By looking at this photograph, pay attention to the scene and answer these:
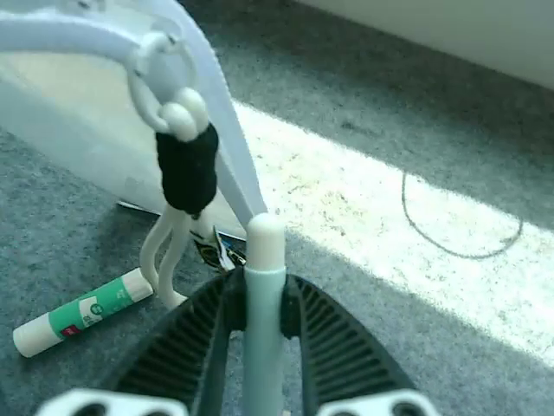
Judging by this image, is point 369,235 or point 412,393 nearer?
point 412,393

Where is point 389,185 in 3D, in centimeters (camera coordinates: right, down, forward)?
(8.3, -1.9, 31.5)

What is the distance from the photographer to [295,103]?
1.162 ft

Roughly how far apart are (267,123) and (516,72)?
0.25 metres

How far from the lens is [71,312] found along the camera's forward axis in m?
0.24

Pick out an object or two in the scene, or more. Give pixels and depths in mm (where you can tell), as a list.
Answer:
- glue stick (82, 313): 238 mm
- thin thread (468, 256)
- pale green pen (261, 303): 119 mm

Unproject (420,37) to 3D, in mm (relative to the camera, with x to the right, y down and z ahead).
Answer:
(134, -172, 395)

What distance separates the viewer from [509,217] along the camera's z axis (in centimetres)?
30.3

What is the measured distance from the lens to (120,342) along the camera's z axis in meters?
0.25

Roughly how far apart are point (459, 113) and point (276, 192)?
0.19 metres

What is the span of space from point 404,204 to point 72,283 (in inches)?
9.72

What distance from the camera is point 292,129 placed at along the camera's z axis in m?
0.34

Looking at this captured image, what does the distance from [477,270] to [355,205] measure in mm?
98

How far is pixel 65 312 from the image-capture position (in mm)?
238

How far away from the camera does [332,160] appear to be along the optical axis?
1.064 ft

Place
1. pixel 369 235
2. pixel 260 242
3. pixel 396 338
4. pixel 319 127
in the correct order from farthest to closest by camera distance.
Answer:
1. pixel 319 127
2. pixel 369 235
3. pixel 396 338
4. pixel 260 242

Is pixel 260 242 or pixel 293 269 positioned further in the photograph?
pixel 293 269

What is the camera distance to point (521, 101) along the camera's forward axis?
366 mm
